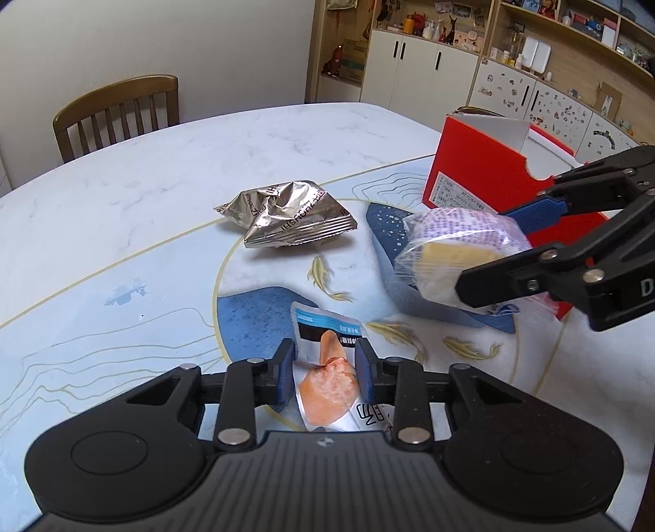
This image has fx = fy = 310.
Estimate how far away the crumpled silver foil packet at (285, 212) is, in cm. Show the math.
Real size ~ 5.0 cm
Endpoints: (279, 183), (292, 246)
Size in pixels = sqrt((292 - 279)**2 + (246 - 183)**2) = 64 px
Distance = focal length * real size / size in pixels = 310 * 5.0 / 64 = 24.2 cm
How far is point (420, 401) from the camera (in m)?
0.075
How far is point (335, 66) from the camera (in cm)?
246.2
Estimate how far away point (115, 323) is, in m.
0.180
